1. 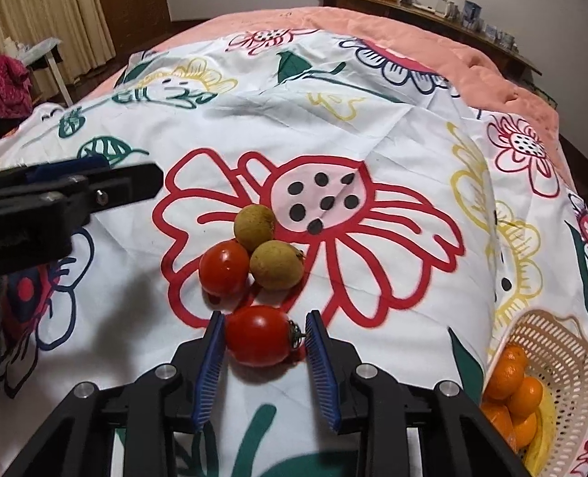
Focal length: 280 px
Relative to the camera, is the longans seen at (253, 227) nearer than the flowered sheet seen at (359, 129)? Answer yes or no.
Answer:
yes
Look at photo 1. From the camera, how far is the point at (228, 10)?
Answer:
around 240.8 centimeters
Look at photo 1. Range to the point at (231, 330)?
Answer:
around 11.4 centimeters
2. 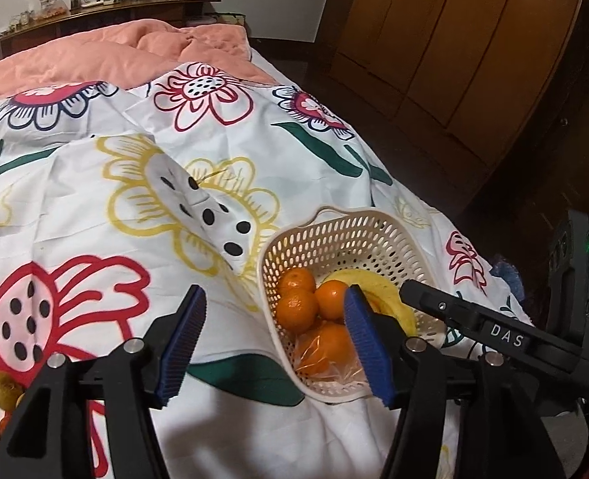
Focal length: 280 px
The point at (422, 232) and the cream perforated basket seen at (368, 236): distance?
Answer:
around 14.0 centimeters
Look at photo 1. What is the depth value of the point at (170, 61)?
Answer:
around 48.7 centimeters
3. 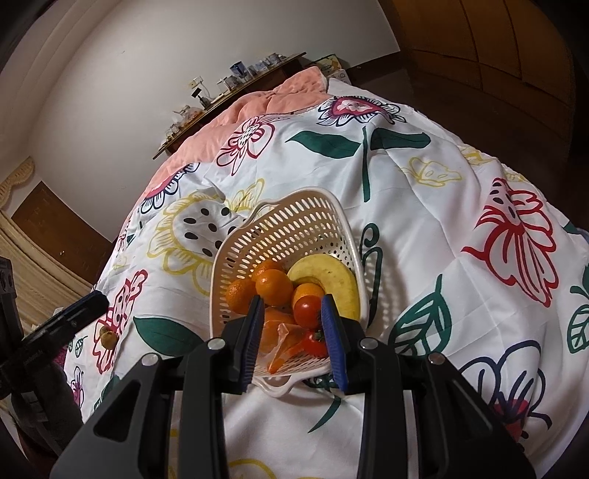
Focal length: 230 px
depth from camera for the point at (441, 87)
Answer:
around 131.9 centimeters
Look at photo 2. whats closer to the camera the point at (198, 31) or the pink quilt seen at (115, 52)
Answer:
the pink quilt seen at (115, 52)
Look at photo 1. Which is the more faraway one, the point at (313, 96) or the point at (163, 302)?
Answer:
the point at (313, 96)
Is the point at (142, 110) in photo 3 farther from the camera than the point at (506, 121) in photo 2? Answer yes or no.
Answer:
yes
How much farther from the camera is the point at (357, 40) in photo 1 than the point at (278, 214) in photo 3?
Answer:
15.3 centimeters
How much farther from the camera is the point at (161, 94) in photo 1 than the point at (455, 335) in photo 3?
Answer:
13.3 centimeters
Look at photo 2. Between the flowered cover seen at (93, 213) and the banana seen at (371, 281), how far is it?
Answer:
around 26.8 centimeters
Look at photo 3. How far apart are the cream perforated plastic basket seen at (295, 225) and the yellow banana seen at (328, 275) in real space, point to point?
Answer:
around 7.1 centimeters
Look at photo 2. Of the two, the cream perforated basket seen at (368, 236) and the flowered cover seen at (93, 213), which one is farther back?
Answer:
the cream perforated basket
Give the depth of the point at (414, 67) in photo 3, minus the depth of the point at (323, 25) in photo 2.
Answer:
-91.7 centimeters
